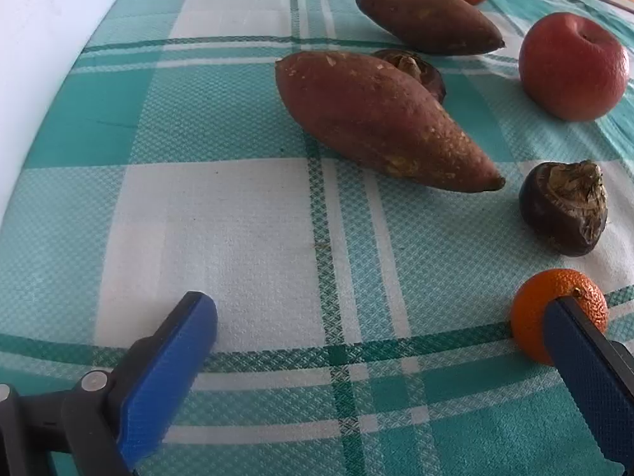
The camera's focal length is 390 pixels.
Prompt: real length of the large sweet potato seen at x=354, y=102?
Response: The true length of the large sweet potato seen at x=354, y=102, not its pixel size, is 9.8 cm.

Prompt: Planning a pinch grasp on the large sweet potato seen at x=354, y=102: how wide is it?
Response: Measured across, the large sweet potato seen at x=354, y=102 comes to 3.7 cm.

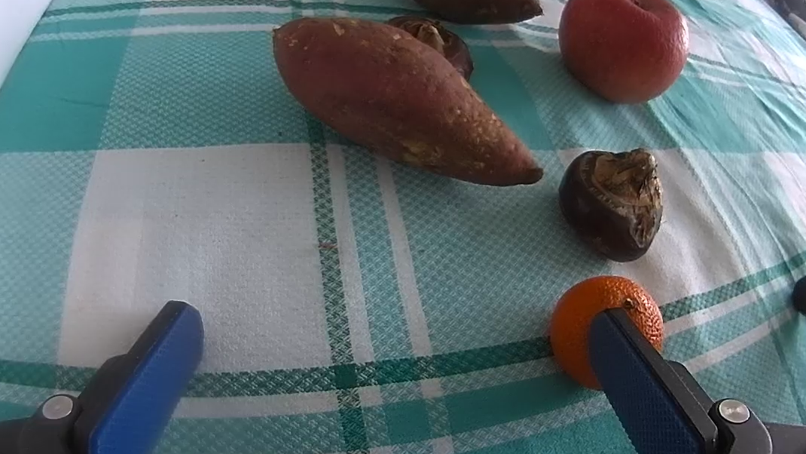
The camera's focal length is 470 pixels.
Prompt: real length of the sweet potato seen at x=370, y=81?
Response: The true length of the sweet potato seen at x=370, y=81, not its pixel size, is 9.8 cm.

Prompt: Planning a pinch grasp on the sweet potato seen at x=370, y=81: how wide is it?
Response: Measured across, the sweet potato seen at x=370, y=81 comes to 3.7 cm.

